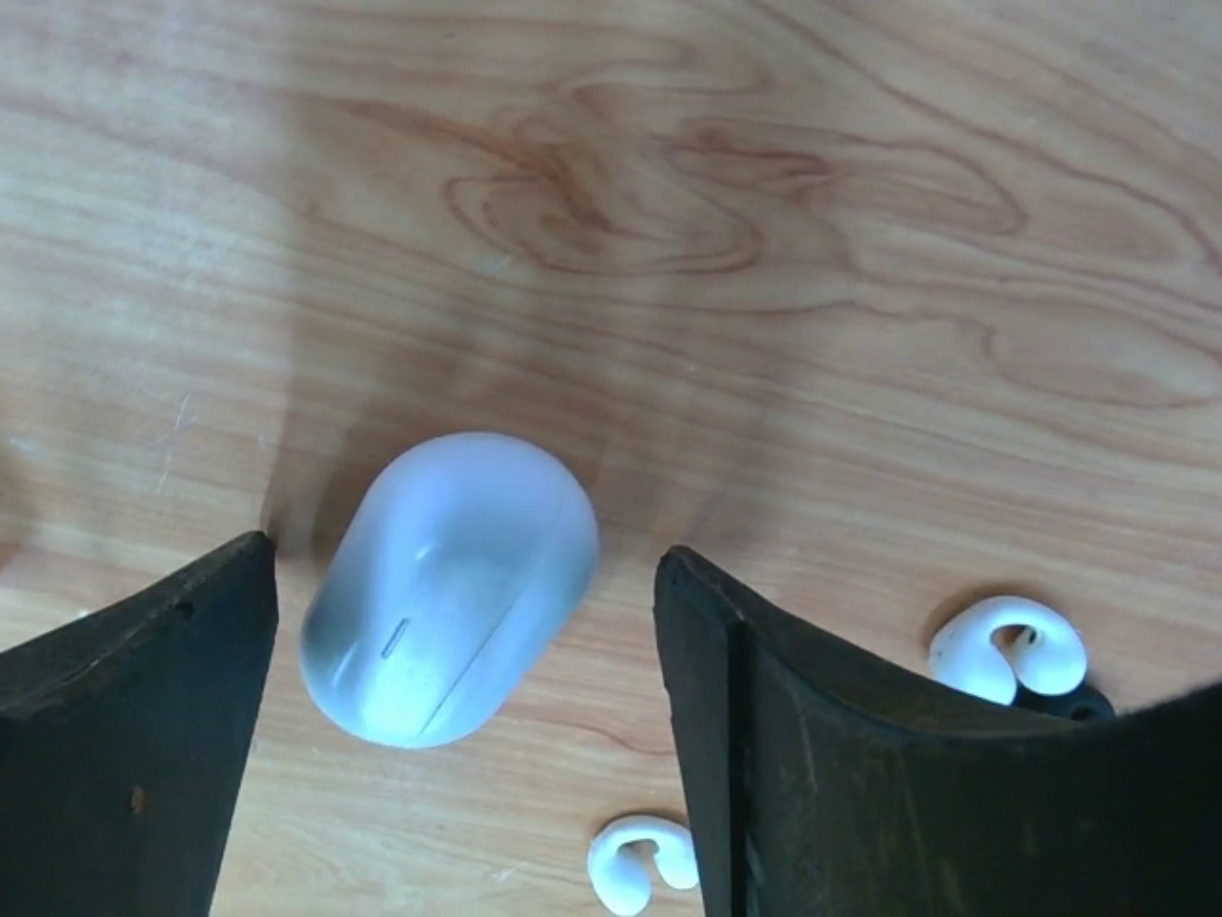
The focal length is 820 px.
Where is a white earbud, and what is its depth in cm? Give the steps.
Pixel: (978, 669)
Edge pixels: (930, 663), (1078, 636)
Span in the image = sqrt((1078 - 930)**2 + (663 - 636)**2) = 150 px
True span ~ 2.7 cm
Depth = focal length * true span / span in the image = 820 * 2.7 / 150 = 14.8 cm
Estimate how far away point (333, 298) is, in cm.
12.5
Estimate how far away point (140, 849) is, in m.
0.093
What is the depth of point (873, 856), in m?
0.064
